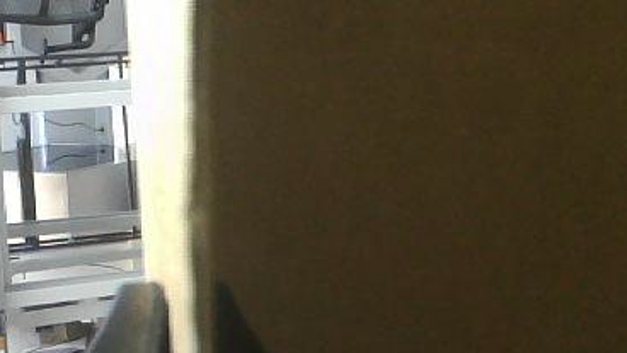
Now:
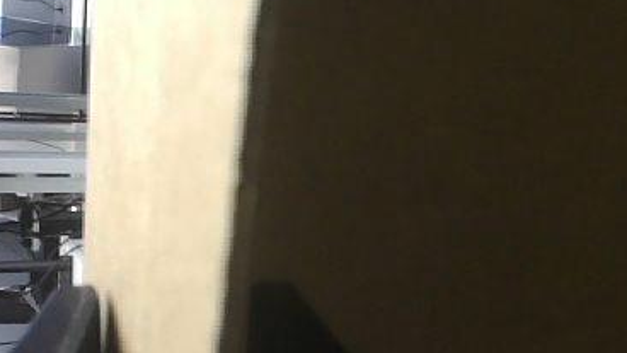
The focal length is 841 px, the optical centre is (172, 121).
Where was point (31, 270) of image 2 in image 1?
out of view
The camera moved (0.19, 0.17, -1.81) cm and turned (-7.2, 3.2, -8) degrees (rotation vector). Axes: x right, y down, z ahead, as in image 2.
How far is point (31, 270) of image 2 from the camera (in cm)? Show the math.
Same point in image 1: out of view, so can't triangulate
Depth ~ 275.9 cm
